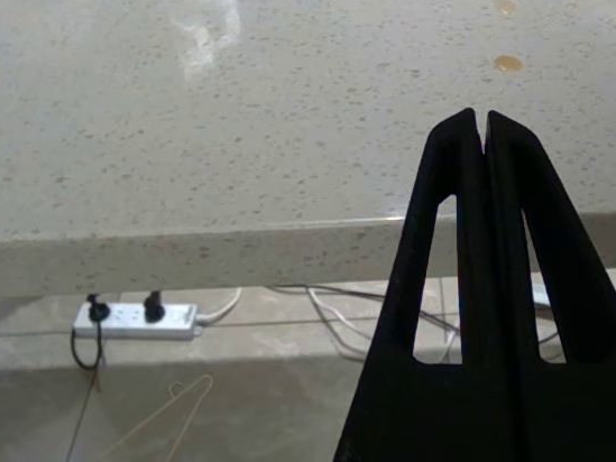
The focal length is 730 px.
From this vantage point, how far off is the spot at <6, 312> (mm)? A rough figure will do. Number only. 1489
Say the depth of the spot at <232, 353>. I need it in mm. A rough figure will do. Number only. 1353
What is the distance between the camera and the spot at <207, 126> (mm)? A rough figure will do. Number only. 387
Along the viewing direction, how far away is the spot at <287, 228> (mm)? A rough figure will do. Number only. 328
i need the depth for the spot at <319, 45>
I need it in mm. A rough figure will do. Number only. 432
